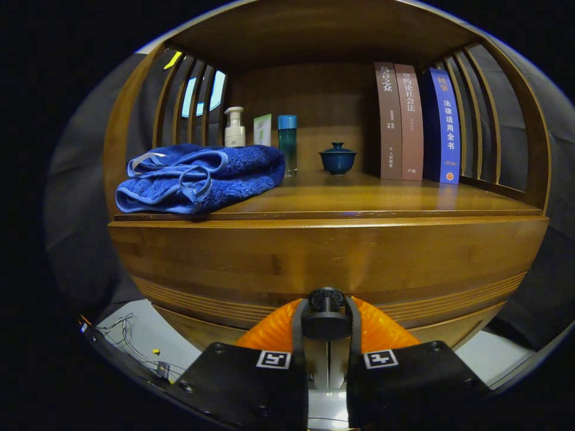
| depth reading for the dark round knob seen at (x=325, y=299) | 11.8 cm |
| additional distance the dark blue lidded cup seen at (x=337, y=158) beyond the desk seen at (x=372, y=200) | 17.7 cm |
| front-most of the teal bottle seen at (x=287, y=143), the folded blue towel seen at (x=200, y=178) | The folded blue towel |
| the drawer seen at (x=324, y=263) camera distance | 12.1 cm |
